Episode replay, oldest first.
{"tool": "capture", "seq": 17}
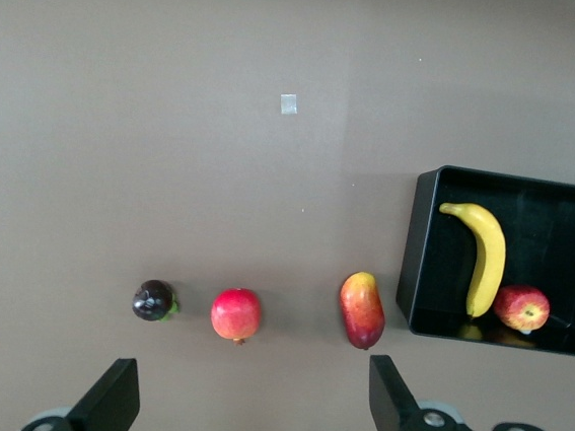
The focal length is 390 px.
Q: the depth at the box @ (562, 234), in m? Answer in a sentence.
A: The estimated depth of the box @ (562, 234) from the camera is 0.647m.
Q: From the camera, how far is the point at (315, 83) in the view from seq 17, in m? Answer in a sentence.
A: By my estimate, the point at (315, 83) in the view from seq 17 is 0.608m from the camera.
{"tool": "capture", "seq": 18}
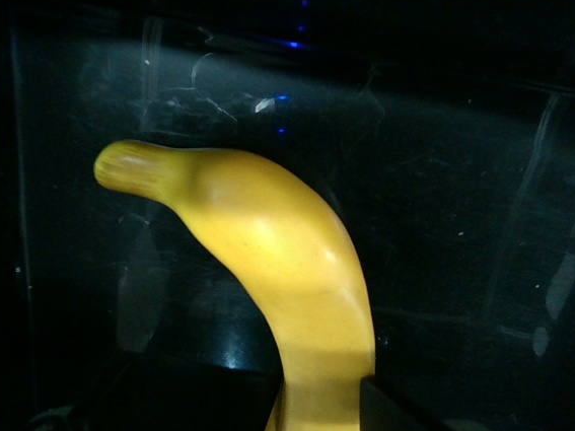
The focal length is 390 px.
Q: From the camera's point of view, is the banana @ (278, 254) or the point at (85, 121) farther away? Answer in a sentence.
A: From the camera's viewpoint, the farther of the point at (85, 121) and the banana @ (278, 254) is the point at (85, 121).
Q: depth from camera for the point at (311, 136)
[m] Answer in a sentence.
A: Measured from the camera, the point at (311, 136) is 0.138m away.
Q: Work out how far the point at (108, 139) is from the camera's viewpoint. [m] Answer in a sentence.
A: The distance between the lens and the point at (108, 139) is 0.139m.
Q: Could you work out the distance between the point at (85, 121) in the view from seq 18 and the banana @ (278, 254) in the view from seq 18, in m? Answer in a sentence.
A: Going straight from the point at (85, 121) in the view from seq 18 to the banana @ (278, 254) in the view from seq 18 covers 0.085m.
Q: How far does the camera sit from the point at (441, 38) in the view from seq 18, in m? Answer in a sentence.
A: The estimated depth of the point at (441, 38) in the view from seq 18 from the camera is 0.124m.
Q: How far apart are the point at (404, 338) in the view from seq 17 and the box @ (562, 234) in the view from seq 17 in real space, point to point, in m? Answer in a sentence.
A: The segment joining the point at (404, 338) in the view from seq 17 and the box @ (562, 234) in the view from seq 17 has a length of 0.312m.
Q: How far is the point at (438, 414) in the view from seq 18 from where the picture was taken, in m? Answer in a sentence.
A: The picture puts the point at (438, 414) in the view from seq 18 at a depth of 0.181m.
